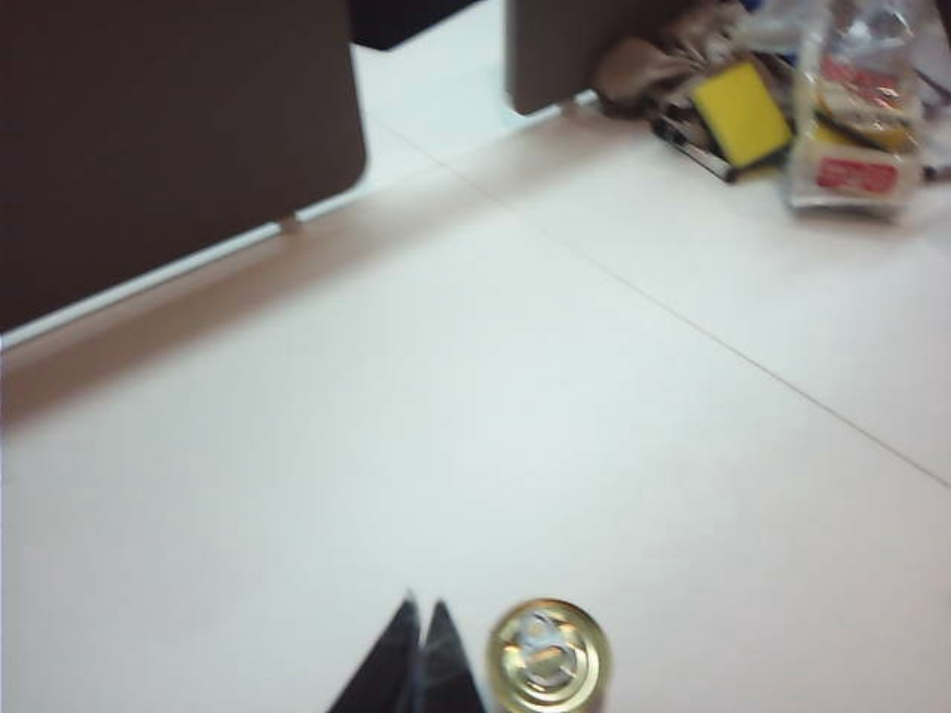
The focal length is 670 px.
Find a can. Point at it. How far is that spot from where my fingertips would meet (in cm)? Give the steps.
Where the fingertips would meet: at (422, 628), depth: about 9.5 cm
Can: at (546, 652), depth: about 28.9 cm
Ahead = object depth - fingertip depth = 28.9 - 9.5 = 19.4 cm
Right of the fingertips: about 3.4 cm
Down from the fingertips: about 8.8 cm
Total distance = sqrt(ahead^2 + right^2 + down^2) = sqrt(19.4^2 + 3.4^2 + 8.8^2) = 21.6 cm
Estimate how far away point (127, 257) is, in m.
0.610
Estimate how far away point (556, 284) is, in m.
0.637
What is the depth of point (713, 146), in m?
0.774
